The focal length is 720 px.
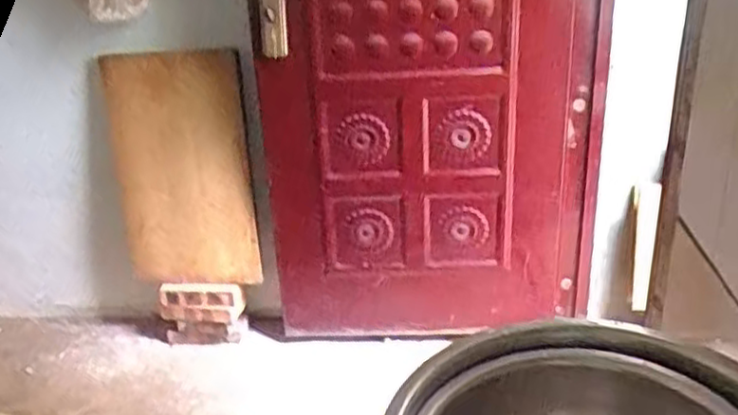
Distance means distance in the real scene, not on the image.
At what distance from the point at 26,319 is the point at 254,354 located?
683 mm

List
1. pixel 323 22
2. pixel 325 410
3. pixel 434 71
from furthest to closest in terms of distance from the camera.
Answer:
pixel 325 410, pixel 434 71, pixel 323 22

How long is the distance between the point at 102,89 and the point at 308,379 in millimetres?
904

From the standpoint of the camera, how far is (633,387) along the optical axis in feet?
2.167

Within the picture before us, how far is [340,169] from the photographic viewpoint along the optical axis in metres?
1.733

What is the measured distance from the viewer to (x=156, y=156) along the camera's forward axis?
5.779ft

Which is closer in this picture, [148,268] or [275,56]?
[275,56]

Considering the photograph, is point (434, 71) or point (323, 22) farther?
point (434, 71)

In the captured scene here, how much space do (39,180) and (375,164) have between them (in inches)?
35.09

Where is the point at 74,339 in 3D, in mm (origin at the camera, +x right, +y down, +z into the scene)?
(-823, 370, 2019)

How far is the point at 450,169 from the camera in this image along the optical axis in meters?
1.750

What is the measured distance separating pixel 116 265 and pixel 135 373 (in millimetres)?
289

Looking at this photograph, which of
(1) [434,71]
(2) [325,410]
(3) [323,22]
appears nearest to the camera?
(3) [323,22]

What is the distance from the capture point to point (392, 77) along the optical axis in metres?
1.527

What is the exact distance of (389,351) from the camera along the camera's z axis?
1939mm

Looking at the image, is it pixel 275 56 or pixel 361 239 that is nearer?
pixel 275 56

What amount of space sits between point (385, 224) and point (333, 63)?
44.0 cm

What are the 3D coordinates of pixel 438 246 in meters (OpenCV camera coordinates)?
(0.182, 0.103, 1.887)

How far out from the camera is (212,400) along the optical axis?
1.868 metres

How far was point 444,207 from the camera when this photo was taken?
187.3cm

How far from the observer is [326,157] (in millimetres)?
1738

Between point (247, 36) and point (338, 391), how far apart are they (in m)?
0.944

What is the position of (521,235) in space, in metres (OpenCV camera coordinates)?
(0.416, 0.076, 1.974)
